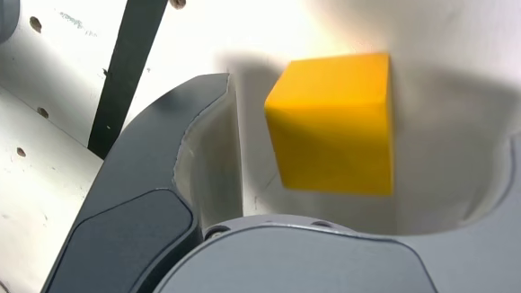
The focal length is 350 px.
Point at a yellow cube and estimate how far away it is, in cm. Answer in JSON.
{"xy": [328, 108], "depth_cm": 11.4}
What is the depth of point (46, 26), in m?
0.202
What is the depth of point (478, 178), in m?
0.148
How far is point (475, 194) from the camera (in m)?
0.152
